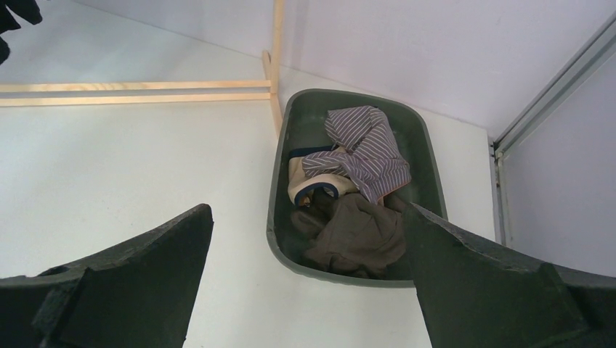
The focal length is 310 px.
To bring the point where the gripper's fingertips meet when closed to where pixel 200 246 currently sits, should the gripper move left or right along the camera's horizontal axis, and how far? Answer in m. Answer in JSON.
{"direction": "left", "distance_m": 0.045}

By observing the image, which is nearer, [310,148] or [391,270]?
[391,270]

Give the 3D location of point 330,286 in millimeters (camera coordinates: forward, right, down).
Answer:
(423, 27, 151)

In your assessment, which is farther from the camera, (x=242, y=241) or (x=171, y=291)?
(x=242, y=241)

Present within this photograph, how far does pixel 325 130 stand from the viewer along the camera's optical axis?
1.931 feet

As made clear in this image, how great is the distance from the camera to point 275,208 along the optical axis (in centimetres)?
41.2

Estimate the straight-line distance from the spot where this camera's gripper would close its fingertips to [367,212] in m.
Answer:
0.277

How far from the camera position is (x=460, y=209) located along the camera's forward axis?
1.741ft

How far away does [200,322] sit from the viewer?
378 mm

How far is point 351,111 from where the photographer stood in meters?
0.514

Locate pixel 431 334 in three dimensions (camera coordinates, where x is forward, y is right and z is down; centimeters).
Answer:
(11.7, 4.5, 6.0)

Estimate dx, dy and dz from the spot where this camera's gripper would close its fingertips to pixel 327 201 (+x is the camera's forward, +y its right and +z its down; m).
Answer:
(0.290, 0.026, 0.022)

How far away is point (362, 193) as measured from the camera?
41.8 cm

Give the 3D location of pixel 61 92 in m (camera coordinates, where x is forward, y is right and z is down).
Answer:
(0.553, -0.445, -0.146)

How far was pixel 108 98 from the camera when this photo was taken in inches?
22.17

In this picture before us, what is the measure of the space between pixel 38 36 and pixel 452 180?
0.877 meters

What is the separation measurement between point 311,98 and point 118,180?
34.4 centimetres

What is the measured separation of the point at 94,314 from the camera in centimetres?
6.7

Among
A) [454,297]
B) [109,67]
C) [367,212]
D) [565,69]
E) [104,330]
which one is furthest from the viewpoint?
[109,67]

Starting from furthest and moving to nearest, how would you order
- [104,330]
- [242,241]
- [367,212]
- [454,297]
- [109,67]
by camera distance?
1. [109,67]
2. [242,241]
3. [367,212]
4. [454,297]
5. [104,330]

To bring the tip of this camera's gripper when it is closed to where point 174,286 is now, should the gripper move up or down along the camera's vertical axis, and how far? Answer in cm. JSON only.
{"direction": "down", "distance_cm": 2.2}

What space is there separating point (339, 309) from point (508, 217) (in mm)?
387

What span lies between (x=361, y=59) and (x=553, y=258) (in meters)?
0.478

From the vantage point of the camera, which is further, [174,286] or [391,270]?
[391,270]

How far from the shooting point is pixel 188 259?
119 mm

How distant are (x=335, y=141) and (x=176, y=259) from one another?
453 mm

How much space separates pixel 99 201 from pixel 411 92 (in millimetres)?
599
